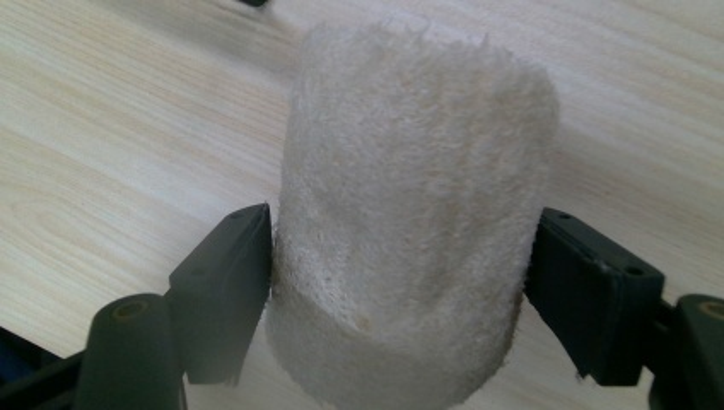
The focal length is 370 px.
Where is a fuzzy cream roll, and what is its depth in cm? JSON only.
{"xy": [410, 212], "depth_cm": 6.5}
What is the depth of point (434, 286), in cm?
6.9
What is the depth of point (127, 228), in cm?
15.6
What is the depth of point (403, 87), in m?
0.061
